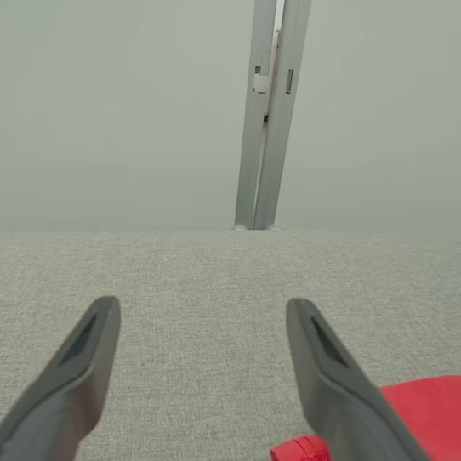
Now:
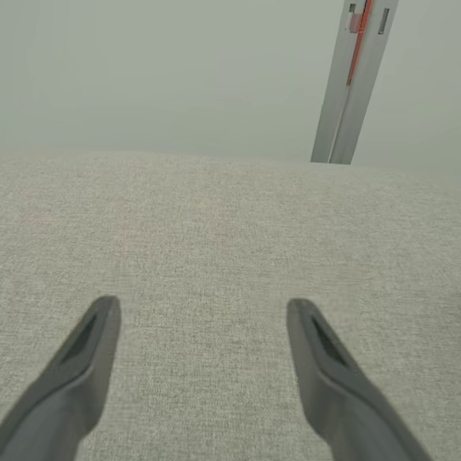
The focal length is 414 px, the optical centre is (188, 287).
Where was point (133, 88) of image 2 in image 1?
[44, 157]
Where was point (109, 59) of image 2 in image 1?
[16, 130]
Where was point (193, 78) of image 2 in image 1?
[106, 145]
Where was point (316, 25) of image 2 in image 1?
[224, 89]
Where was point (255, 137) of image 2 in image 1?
[177, 198]
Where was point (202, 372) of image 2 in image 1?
out of view
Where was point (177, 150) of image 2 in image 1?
[98, 215]
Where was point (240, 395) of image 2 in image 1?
out of view
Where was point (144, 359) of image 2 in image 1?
out of view
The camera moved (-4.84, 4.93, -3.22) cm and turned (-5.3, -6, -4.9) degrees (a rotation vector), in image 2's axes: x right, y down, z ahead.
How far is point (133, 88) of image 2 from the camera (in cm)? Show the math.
Match in image 1: (44, 157)
Lens distortion: small
Without the rotation = (44, 157) rotated by (5.3, 6, 4.9) degrees = (100, 108)
Disparity in x = 100 - 133 = -33 px
Pixels from centre = 100 - 188 = -88 px
Depth = (focal length · move right - pixels from centre · move ahead) / disparity = (414 · (-4.84) - (-88) · (-3.22)) / (-33) = (-2003.76 - 283.36) / (-33) = -2287.12 / (-33) = 69.3 cm
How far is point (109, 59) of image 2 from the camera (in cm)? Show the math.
Match in image 1: (16, 130)
Lens distortion: small
Without the rotation = (16, 130) rotated by (5.3, 6, 4.9) degrees = (74, 79)
Disparity in x = 74 - 109 = -35 px
Pixels from centre = 74 - 188 = -114 px
Depth = (focal length · move right - pixels from centre · move ahead) / disparity = (414 · (-4.84) - (-114) · (-3.22)) / (-35) = (-2003.76 - 367.08) / (-35) = -2370.84 / (-35) = 67.7 cm
